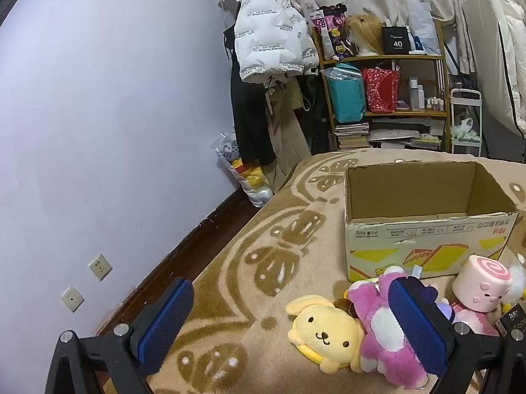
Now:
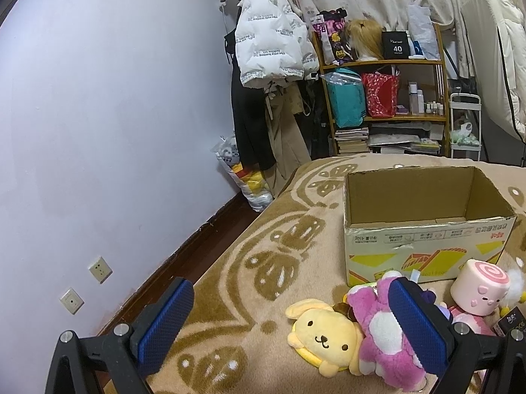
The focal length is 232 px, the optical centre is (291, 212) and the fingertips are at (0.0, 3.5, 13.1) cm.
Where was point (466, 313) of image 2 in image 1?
[468, 309]
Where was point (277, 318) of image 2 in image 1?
[277, 314]
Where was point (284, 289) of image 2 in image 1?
[284, 285]
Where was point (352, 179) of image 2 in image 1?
[353, 174]
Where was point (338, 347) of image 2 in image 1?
[339, 344]
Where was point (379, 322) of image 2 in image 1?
[381, 318]
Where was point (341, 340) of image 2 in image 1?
[342, 336]
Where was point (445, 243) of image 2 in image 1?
[447, 238]
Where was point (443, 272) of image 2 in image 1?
[445, 268]
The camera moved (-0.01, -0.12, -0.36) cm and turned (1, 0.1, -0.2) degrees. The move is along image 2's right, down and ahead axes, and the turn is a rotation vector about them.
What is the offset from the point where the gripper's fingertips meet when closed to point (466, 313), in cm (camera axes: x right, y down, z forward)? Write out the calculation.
In image 1: (468, 309)
Lens distortion: too large to triangulate
Depth by eye ≈ 20.3 cm
Right of the camera ≈ 21.5 cm
Down from the camera ≈ 12.3 cm
Offset = (right, down, depth) - fingertips = (21.5, 12.3, 20.3) - (0.0, 3.5, 13.1) = (21.5, 8.8, 7.2) cm
If I closed now, would that point be between the fingertips? no
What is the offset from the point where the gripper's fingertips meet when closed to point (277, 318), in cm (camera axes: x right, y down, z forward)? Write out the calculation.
In image 1: (277, 314)
Lens distortion: small
Without the rotation = (277, 314) rotated by (-1, -0.1, 0.2) degrees = (276, 319)
Parallax in x = 276 - 277 = -1 px, too small to triangulate
Depth by eye ≈ 28.9 cm
Right of the camera ≈ -1.9 cm
Down from the camera ≈ 14.2 cm
Offset = (right, down, depth) - fingertips = (-1.9, 14.2, 28.9) - (0.0, 3.5, 13.1) = (-1.9, 10.7, 15.8) cm
If I closed now, would that point be between the fingertips? no
